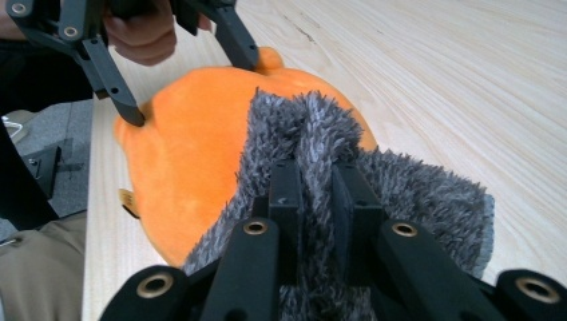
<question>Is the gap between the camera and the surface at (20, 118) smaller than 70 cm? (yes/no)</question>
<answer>no</answer>
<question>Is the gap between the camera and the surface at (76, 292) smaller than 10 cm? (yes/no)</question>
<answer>no</answer>
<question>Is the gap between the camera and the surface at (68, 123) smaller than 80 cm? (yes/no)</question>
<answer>no</answer>
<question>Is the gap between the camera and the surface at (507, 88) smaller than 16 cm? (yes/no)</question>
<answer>no</answer>
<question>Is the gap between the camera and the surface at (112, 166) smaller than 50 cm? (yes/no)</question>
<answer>yes</answer>
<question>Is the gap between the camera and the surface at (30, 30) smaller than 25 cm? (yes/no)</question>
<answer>yes</answer>
